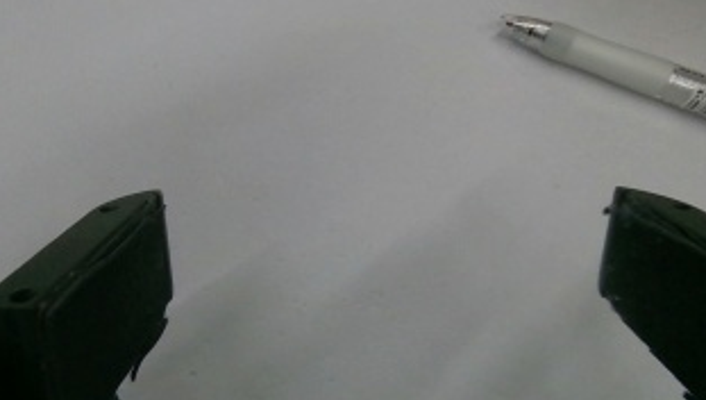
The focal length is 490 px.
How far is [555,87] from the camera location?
0.161 metres

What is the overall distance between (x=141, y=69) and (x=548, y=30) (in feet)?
0.433

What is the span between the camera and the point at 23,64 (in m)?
0.151

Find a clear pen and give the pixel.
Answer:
(650, 76)

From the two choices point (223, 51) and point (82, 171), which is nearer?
point (82, 171)

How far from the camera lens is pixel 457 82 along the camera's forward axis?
0.522ft

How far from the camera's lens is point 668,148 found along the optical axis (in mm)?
152

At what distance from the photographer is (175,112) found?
14.7 centimetres

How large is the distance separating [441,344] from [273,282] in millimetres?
44

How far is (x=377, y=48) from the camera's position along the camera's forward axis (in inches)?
6.46

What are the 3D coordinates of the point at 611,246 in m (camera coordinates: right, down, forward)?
(0.045, 0.008, 0.087)

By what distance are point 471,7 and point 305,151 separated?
0.086 meters

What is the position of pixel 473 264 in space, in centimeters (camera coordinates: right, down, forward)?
(3.1, 1.7, 13.0)

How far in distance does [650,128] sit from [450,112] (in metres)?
0.063

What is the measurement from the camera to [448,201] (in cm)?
13.9

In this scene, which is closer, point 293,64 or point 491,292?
point 491,292

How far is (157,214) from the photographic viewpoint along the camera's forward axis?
0.082 meters

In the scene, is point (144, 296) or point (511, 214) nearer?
point (144, 296)
